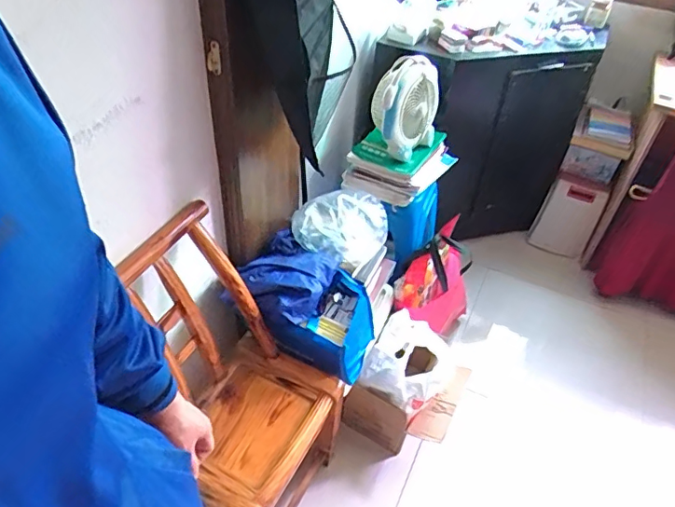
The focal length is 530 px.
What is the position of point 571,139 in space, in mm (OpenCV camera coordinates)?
(822, -400, 1848)

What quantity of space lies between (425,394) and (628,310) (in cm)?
108.3

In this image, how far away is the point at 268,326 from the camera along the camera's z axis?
1.224 meters

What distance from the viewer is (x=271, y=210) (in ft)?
4.449

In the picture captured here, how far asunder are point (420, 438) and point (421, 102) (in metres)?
0.896

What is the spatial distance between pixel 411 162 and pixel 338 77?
0.435 metres

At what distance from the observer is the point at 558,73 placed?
1619mm

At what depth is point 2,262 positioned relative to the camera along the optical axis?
22.4 centimetres

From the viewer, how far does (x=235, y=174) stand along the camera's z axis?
1135 mm

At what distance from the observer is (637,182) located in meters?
1.705

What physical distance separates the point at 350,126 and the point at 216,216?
583 mm

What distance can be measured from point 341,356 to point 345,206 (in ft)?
1.269

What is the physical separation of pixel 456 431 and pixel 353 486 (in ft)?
1.165

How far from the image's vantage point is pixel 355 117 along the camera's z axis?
5.261 ft

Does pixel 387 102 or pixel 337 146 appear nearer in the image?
pixel 387 102

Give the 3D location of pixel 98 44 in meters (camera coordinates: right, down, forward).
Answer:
(-0.349, -0.306, 0.770)

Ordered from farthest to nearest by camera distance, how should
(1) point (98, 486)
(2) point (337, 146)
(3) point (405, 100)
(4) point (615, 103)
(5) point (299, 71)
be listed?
(4) point (615, 103) → (2) point (337, 146) → (3) point (405, 100) → (5) point (299, 71) → (1) point (98, 486)

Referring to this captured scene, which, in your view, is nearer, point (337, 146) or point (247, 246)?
point (247, 246)

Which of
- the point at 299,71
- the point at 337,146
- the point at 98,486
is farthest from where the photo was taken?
the point at 337,146

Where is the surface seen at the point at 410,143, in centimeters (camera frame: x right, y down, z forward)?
(20.6, -31.1, 148.6)

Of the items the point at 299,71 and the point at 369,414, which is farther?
the point at 369,414

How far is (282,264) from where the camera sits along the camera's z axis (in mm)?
1249

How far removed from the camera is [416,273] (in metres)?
1.546
